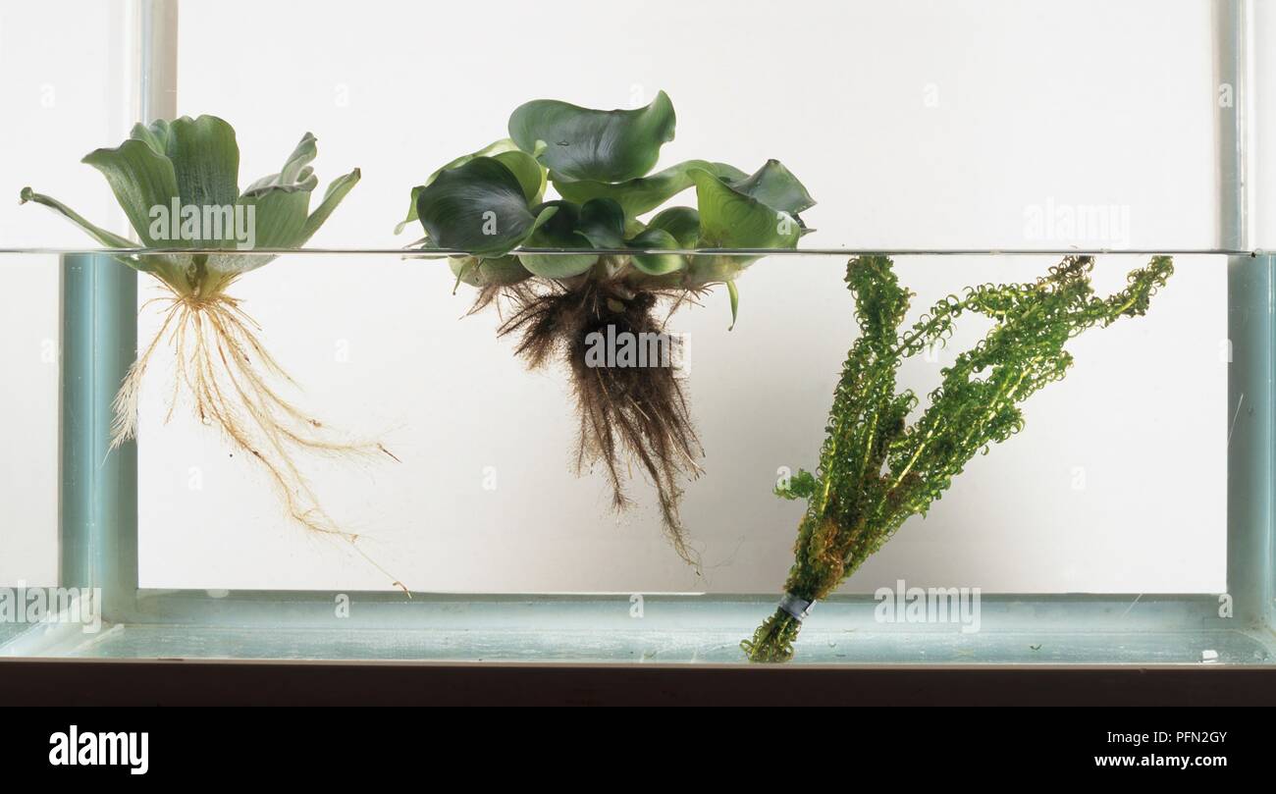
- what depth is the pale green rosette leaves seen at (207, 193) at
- roughly 51.8 cm
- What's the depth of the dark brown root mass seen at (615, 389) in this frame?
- roughly 51.3 cm
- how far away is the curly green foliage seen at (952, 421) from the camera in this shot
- roughly 50.4 cm
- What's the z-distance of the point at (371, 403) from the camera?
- roughly 50.5 cm
